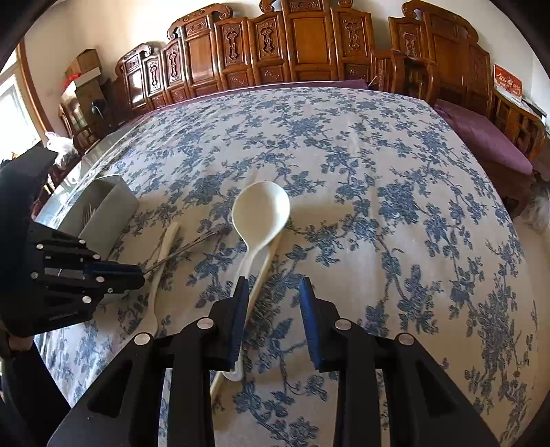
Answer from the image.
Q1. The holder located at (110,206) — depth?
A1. 21.5 centimetres

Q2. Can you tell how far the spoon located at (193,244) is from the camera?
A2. 20.4 centimetres

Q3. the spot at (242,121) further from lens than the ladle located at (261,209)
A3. yes

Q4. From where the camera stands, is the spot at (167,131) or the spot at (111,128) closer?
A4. the spot at (167,131)

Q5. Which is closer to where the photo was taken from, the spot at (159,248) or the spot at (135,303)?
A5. the spot at (135,303)

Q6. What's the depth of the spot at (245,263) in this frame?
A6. 18.1 centimetres

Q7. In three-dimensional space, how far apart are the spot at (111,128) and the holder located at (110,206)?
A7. 187.7 centimetres

